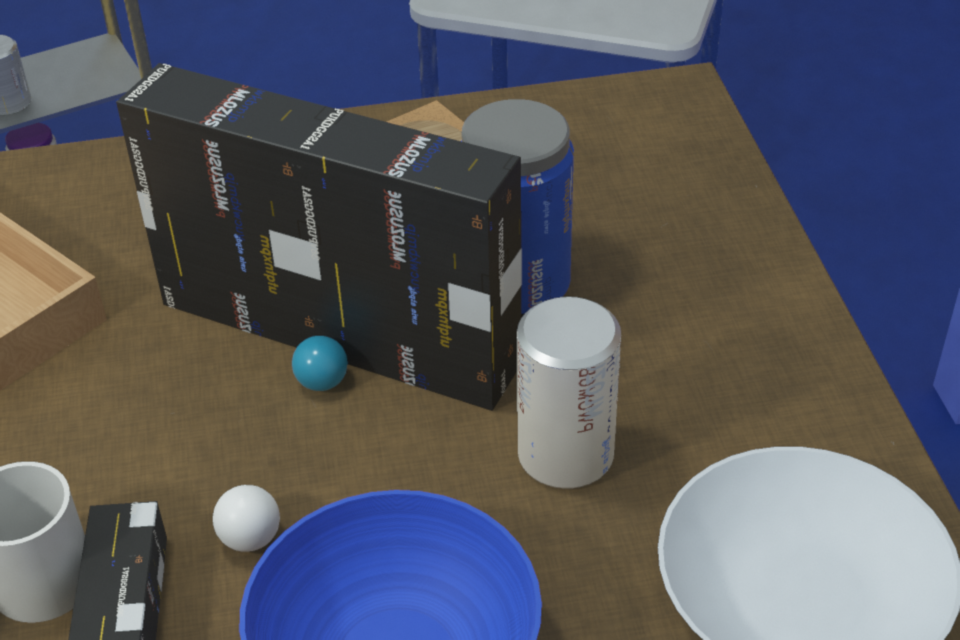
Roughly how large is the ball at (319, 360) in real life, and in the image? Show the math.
Real size ≈ 3.8 cm
Edge pixels: (319, 336), (319, 390)
Size in the image = 390 - 336 = 54 px
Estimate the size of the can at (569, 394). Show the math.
Real size ≈ 13.2 cm
Edge pixels: (569, 297), (569, 487)
Size in the image = 487 - 297 = 190 px
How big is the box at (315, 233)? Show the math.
Real size ≈ 28.9 cm
Edge pixels: (136, 187), (521, 287)
Size in the image = √((521 - 136)² + (287 - 187)²) = 398 px
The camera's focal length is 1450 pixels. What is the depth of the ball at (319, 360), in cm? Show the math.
Depth = focal length · real size / size in the image = 1450 · 3.8 / 54 = 102.0 cm
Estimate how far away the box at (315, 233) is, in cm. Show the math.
Depth = focal length · real size / size in the image = 1450 · 28.9 / 398 = 105.3 cm
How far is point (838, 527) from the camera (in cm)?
94.3
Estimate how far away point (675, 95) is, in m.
1.318
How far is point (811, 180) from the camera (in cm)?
257.5
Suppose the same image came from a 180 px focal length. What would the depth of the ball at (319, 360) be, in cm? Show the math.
Depth = focal length · real size / size in the image = 180 · 3.8 / 54 = 12.7 cm
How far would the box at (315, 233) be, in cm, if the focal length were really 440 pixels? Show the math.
Depth = focal length · real size / size in the image = 440 · 28.9 / 398 = 31.9 cm
